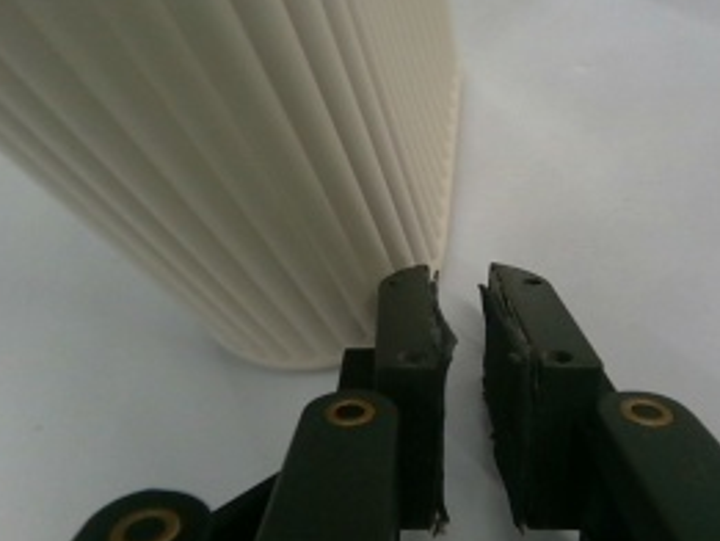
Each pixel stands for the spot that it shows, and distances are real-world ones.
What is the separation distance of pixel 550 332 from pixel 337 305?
0.030 metres

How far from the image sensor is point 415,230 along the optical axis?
0.091 metres

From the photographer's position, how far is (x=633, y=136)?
12.8 cm

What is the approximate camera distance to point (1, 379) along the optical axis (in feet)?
0.449

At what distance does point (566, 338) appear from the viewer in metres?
0.074

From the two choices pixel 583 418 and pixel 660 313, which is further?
pixel 660 313

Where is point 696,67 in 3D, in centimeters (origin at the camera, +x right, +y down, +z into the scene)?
(7.8, -4.7, 13.2)

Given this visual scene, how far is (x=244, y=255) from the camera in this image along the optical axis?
0.247 feet

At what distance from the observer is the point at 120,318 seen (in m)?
0.137

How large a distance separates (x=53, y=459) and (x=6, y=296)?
0.046m

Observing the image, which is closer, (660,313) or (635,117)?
(660,313)

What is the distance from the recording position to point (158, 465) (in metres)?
0.118

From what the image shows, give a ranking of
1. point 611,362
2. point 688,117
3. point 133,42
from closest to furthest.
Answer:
1. point 133,42
2. point 611,362
3. point 688,117

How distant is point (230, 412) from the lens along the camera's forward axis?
12.0 centimetres

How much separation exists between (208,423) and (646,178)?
103mm

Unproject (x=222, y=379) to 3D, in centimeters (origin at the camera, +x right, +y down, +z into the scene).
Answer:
(-2.8, 2.2, 12.3)

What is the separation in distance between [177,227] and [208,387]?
0.199 feet

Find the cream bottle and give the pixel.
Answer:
(238, 128)
